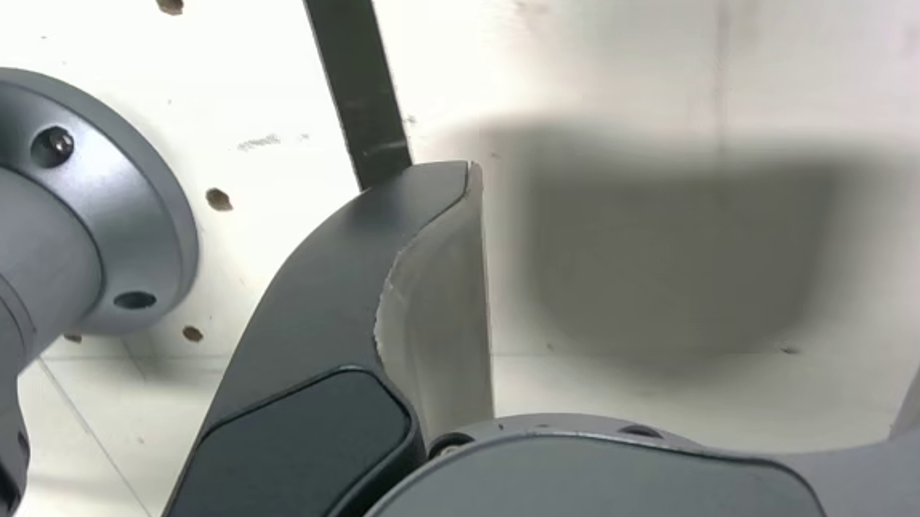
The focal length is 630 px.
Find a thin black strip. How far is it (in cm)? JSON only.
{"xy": [350, 50], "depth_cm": 18.0}
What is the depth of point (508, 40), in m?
0.17
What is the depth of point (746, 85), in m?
0.17
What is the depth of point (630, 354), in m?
0.22
